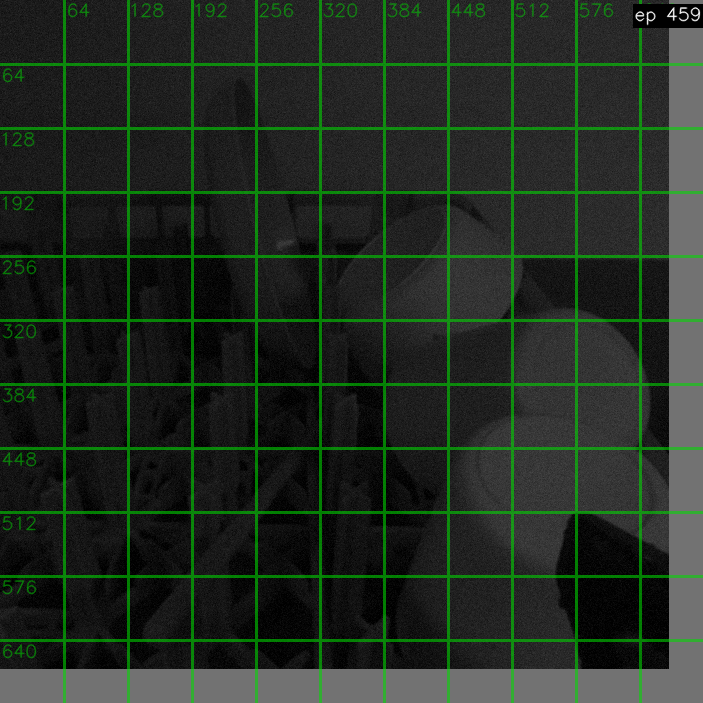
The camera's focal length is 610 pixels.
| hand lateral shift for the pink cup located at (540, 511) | 7.1 cm right |
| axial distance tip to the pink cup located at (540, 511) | 5.0 cm |
